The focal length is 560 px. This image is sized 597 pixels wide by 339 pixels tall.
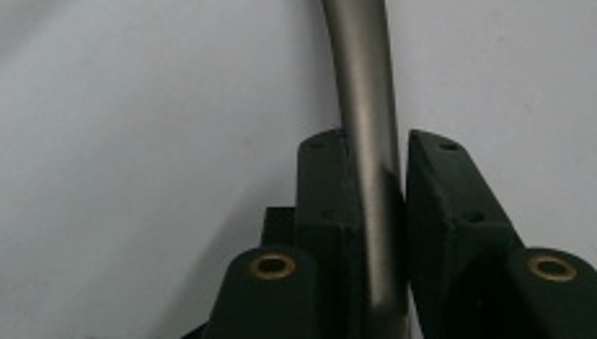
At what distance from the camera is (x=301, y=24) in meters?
0.143

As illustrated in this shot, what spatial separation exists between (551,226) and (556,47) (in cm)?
5.1

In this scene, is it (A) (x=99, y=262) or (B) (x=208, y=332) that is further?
(A) (x=99, y=262)

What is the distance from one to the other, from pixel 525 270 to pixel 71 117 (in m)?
0.104

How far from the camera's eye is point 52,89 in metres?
0.133

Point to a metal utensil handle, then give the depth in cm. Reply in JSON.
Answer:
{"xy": [357, 37], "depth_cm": 10.8}

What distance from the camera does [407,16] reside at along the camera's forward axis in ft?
0.476

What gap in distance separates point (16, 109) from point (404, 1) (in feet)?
0.327

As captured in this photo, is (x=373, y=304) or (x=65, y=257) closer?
(x=373, y=304)

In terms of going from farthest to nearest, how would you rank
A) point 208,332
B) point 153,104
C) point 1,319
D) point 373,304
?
point 153,104 → point 1,319 → point 373,304 → point 208,332

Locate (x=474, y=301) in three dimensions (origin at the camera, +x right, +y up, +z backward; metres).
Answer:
(0.023, -0.017, -0.073)

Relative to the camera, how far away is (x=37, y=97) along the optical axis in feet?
0.432

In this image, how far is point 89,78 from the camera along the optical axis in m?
0.134

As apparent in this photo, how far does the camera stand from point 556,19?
0.481ft

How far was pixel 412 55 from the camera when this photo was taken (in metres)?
0.140

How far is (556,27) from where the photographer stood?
0.477 feet

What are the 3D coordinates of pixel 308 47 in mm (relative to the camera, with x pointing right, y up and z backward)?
(3, 31, -140)

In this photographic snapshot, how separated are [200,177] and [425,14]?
0.073 meters
